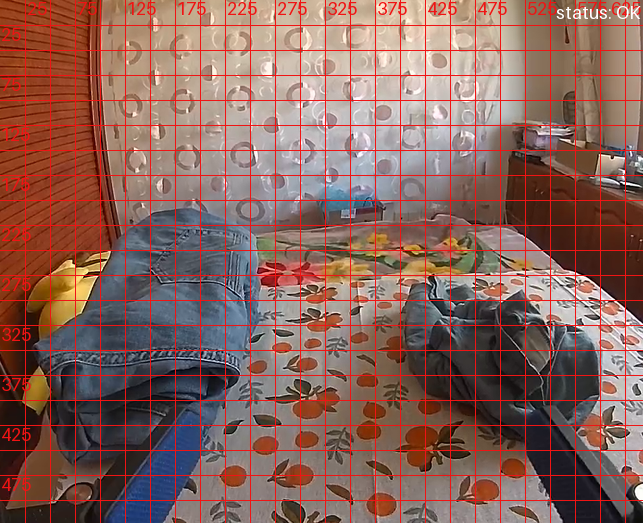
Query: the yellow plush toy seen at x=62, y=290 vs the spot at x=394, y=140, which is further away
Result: The spot at x=394, y=140.
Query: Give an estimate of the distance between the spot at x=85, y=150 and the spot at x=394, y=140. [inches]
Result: About 64 inches.
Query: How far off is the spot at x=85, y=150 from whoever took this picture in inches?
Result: About 41 inches.
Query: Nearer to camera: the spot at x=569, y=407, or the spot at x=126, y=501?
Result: The spot at x=126, y=501.
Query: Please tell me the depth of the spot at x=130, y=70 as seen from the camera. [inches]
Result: About 72 inches.
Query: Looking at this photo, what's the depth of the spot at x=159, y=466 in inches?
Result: About 3 inches.
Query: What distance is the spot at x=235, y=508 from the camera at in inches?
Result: About 9 inches.
